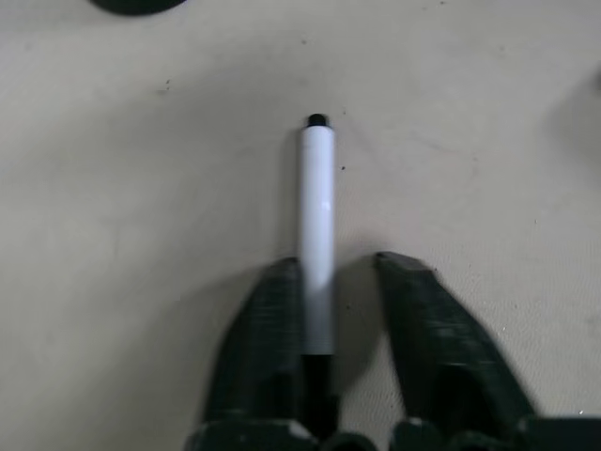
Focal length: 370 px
1. Do you see a white marker anywhere? Reply YES or NO.
YES
2. Tell me the distance from the viewpoint to the spot at pixel 306,55. Use a full sentence.
Measured from the camera, the spot at pixel 306,55 is 12.6 cm away.
3. I'd like the distance from the camera to the spot at pixel 104,287. Use a full sentence.
The distance from the camera to the spot at pixel 104,287 is 10.7 cm.
